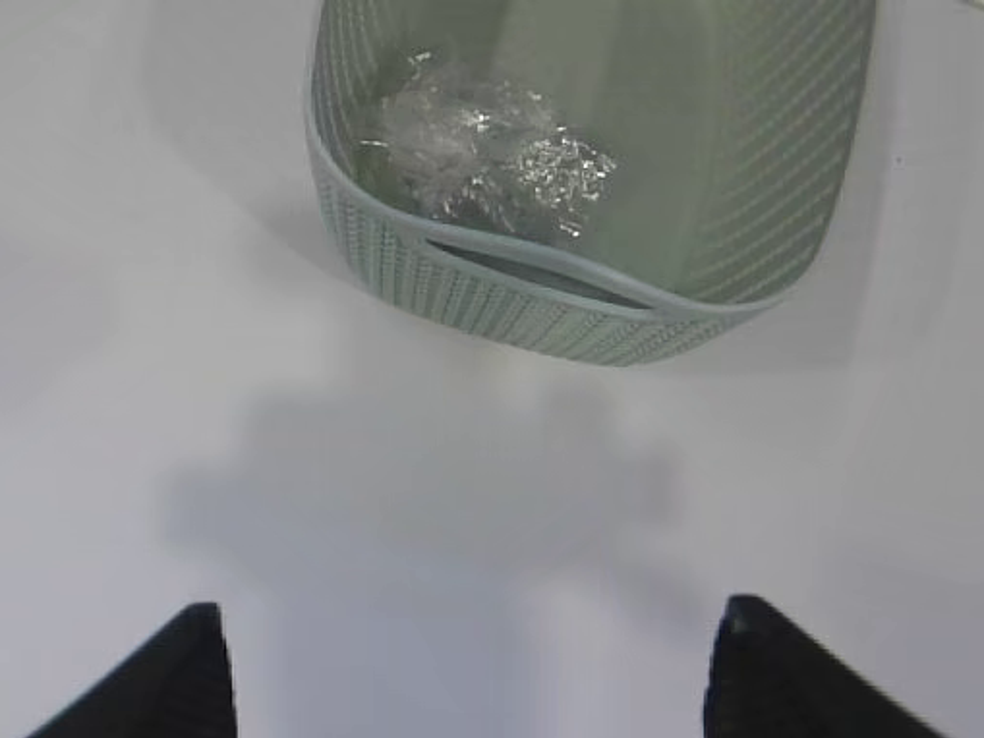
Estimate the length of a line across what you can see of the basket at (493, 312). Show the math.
Real size ≈ 14.5 cm
Opposite edges: (316, 183), (841, 183)
Apparent size = 841 - 316 = 525 px
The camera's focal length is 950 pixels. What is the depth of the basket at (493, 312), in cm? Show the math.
Distance = focal length · real size / apparent size = 950 · 14.5 / 525 = 26.2 cm
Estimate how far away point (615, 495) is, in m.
0.33
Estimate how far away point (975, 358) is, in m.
0.37
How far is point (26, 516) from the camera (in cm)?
29.4
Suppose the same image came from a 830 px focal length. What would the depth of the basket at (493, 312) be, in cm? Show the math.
Distance = focal length · real size / apparent size = 830 · 14.5 / 525 = 22.9 cm
